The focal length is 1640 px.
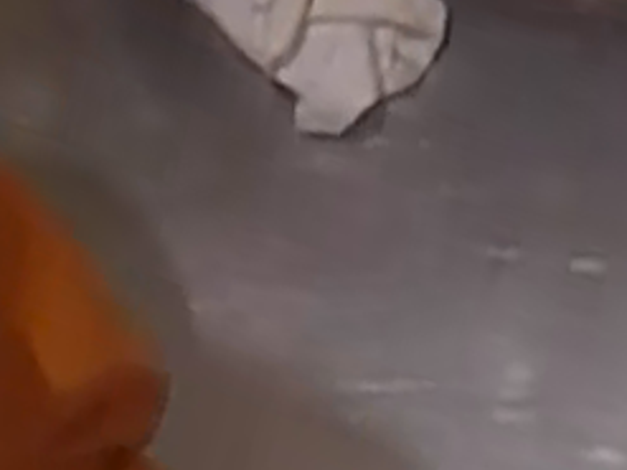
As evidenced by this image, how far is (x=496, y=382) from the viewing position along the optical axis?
584mm

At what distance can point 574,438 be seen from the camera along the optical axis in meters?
0.568

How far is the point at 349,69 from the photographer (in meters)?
0.635

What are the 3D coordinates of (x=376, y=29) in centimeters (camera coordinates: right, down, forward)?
(2.5, -8.0, 63.2)

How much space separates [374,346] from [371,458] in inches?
1.80

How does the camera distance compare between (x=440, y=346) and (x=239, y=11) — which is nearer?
(x=440, y=346)

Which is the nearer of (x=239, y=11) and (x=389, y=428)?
(x=389, y=428)

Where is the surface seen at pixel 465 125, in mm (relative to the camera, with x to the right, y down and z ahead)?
(60, -43, 643)

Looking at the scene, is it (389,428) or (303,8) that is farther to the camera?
(303,8)

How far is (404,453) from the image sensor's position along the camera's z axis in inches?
22.78

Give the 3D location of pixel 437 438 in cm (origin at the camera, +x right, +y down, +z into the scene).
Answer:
(4.4, 7.2, 57.9)

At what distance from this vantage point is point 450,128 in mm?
645

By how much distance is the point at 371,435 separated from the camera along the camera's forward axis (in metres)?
0.583

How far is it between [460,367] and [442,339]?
1.4 centimetres

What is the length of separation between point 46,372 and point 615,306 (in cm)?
25.4

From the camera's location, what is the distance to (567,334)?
0.589 metres

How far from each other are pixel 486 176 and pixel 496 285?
4.7 centimetres

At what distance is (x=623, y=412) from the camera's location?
56.7 cm

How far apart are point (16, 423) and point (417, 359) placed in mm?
221

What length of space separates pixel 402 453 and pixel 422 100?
14.9 cm

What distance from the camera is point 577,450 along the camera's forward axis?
56.6cm
